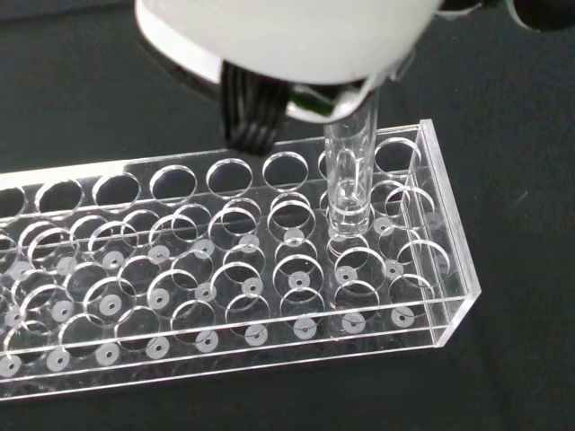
Measure pixel 260,328 to pixel 5,142, straight line. Give it in inches. Tell me briefly. -> Close to 7.8 inches.
What's the camera depth reading for pixel 527,230, in inches? Tell me briefly. -> That's 11.4 inches.
How far is pixel 290,258 to pixel 527,230, in inches? Tell me briefly. -> 4.9 inches or so.
what's the real distance pixel 55,337 to pixel 11,325
Give it in inches. Tell me briefly. -> It's about 1.2 inches.
Is pixel 5,142 or pixel 260,328 the nearer one? Tell me briefly. -> That would be pixel 260,328.
Please report the distance between the lens and pixel 55,337. Give it in inches. Tell me briefly. -> About 10.2 inches from the camera.
Find the distance between pixel 143,371 and the camera. Give it in inches. Tell me briefly. -> Roughly 10.4 inches from the viewpoint.
